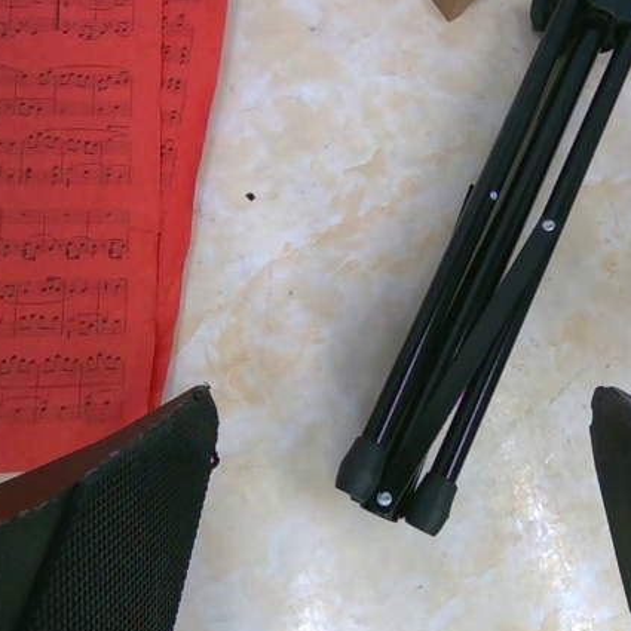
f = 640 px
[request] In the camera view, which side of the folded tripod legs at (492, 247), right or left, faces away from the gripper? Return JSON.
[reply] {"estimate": "right"}
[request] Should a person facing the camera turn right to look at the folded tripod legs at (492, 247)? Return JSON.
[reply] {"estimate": "no"}
